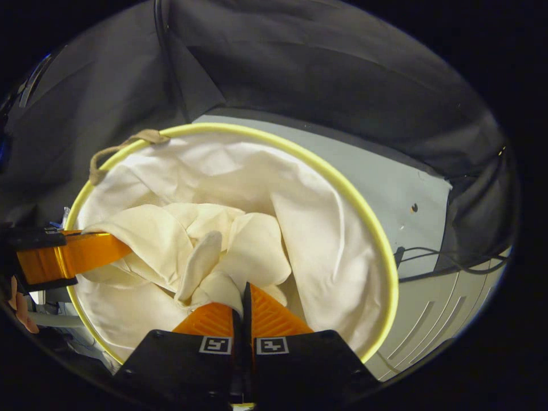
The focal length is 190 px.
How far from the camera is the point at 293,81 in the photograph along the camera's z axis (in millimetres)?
649

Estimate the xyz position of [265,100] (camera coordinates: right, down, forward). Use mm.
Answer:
(-20, -603, 790)

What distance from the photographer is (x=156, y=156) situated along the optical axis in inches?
6.16

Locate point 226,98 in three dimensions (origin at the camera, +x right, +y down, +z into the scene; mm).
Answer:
(-209, -615, 752)

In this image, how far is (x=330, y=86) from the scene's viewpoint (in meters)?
0.61

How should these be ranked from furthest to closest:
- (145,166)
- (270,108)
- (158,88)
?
(270,108)
(158,88)
(145,166)

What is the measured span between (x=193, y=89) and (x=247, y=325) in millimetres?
990

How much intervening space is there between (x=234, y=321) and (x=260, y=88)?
0.95 m

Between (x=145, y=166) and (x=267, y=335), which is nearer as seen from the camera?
(x=267, y=335)

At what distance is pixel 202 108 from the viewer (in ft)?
2.58

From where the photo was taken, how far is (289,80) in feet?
2.11

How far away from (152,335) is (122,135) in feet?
2.72

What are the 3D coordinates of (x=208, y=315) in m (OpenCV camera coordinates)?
(-0.036, 0.075, 0.085)

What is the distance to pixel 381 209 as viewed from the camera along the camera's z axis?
25.48 inches

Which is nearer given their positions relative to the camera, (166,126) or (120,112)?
(120,112)

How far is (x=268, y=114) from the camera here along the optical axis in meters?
0.84

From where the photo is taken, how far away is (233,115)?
32.94 inches

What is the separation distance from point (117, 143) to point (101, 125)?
0.12m

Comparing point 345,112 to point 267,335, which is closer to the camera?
point 267,335

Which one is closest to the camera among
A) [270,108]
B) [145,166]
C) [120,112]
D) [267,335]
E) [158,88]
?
[267,335]

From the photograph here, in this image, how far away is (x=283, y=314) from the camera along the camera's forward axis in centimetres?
9.4

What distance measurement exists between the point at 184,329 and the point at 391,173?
941 mm

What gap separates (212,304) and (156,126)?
0.89 metres
